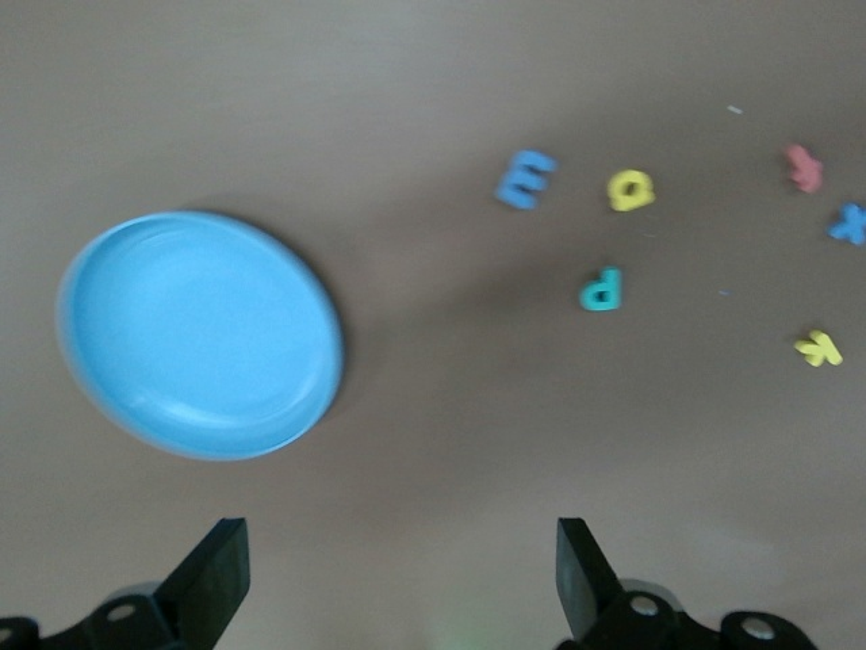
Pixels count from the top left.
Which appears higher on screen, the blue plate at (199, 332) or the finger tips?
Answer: the blue plate at (199, 332)
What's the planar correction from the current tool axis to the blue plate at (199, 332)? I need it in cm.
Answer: 17.0cm left and 4.1cm up
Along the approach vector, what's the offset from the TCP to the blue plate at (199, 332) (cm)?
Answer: 23.6cm
